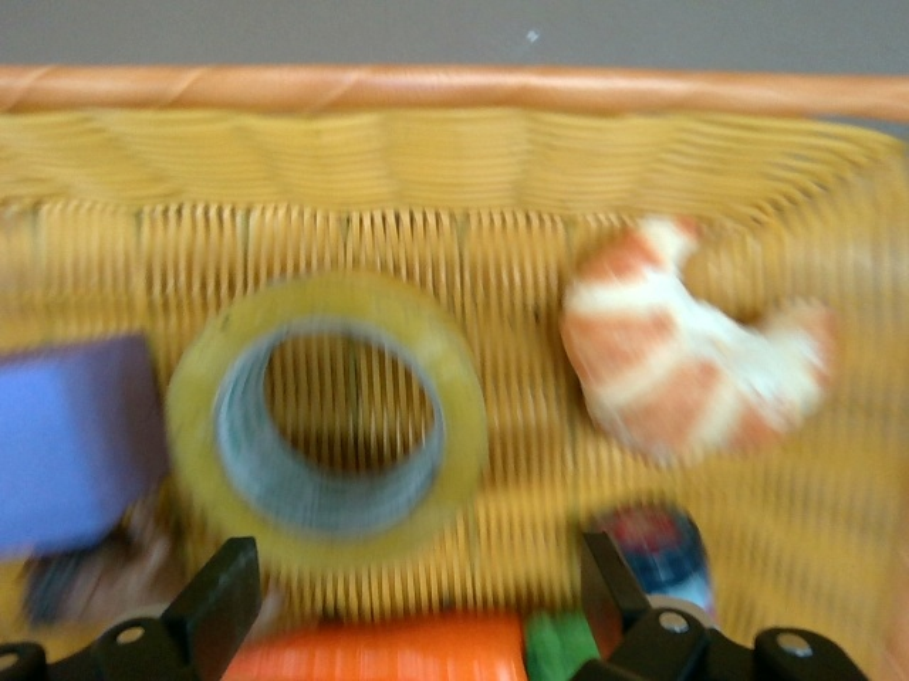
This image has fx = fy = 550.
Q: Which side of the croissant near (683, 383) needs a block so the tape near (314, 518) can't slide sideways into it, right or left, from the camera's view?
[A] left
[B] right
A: A
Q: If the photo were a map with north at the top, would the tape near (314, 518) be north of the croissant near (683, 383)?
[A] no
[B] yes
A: A
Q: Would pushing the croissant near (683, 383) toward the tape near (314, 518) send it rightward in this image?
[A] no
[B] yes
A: A
